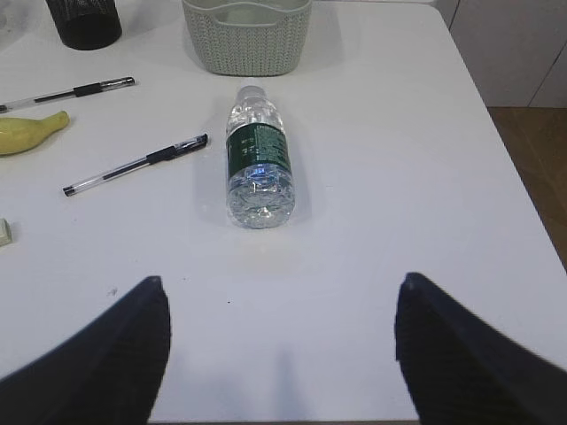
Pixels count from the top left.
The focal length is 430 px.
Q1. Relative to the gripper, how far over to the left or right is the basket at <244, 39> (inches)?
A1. Left 1.3 in

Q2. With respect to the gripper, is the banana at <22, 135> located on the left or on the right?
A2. Left

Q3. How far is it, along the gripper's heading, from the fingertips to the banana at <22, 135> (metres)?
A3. Approx. 0.330 m

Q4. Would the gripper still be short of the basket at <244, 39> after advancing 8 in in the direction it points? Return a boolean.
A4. True

